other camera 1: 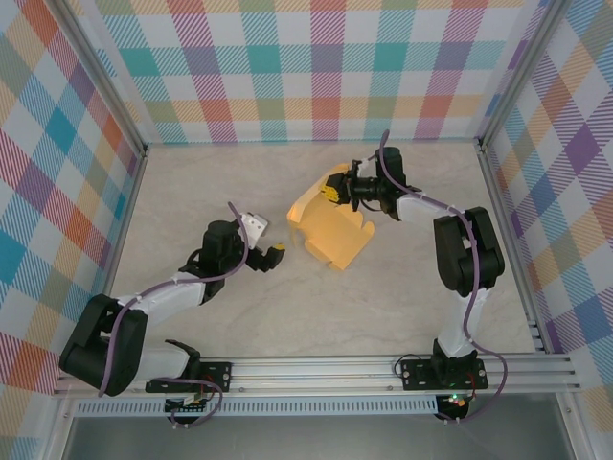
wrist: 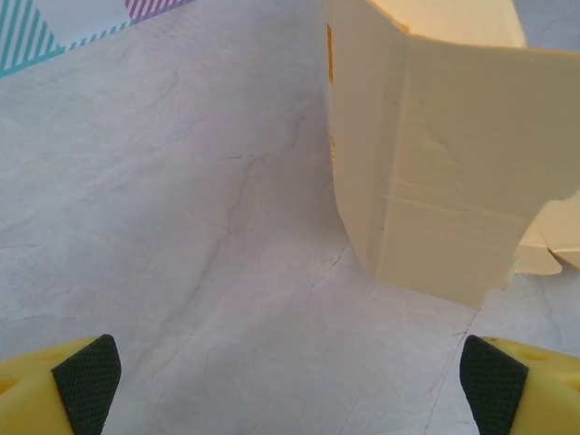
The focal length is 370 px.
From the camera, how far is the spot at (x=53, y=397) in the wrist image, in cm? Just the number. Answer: 6.8
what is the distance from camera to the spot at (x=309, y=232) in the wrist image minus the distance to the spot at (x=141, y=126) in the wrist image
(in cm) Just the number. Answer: -7.0
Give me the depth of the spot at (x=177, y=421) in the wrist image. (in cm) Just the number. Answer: 17.8
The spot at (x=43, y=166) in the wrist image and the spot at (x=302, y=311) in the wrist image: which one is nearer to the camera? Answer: spot at (x=302, y=311) in the wrist image
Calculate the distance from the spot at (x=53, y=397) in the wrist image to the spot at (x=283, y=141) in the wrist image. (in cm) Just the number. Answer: 24.3
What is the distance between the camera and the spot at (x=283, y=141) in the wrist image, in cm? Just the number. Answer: 28.9
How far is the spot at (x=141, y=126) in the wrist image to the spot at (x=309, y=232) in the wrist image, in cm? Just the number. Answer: 17.8
